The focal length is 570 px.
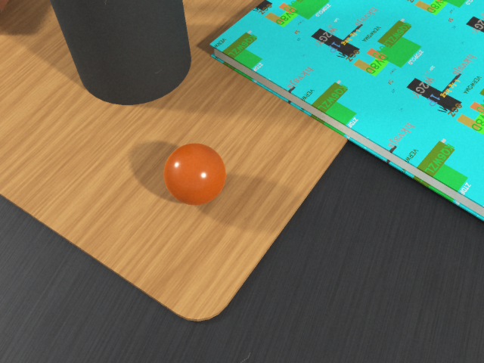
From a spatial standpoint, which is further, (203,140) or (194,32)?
(194,32)

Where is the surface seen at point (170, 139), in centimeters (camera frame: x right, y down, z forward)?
(-3.9, -2.3, 31.4)

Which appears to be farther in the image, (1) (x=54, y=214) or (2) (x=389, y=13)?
(2) (x=389, y=13)

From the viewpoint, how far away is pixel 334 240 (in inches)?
10.95

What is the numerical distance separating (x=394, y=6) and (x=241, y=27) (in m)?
0.096

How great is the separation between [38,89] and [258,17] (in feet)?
0.460

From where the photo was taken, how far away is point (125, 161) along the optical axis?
30.7cm

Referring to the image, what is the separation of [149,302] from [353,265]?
9.7 centimetres

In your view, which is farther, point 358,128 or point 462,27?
point 462,27

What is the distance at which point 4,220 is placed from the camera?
0.958 feet

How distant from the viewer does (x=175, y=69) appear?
32.6 cm

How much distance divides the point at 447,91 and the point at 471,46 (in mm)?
40

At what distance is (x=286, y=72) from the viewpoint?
32.5cm

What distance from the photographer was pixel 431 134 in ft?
0.971

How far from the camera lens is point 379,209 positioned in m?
0.287

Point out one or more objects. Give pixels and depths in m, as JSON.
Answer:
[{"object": "ball", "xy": [194, 174], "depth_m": 0.266}]

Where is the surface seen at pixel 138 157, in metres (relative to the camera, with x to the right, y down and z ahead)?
(-0.056, -0.013, 0.308)

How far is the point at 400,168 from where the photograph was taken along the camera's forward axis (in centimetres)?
29.6
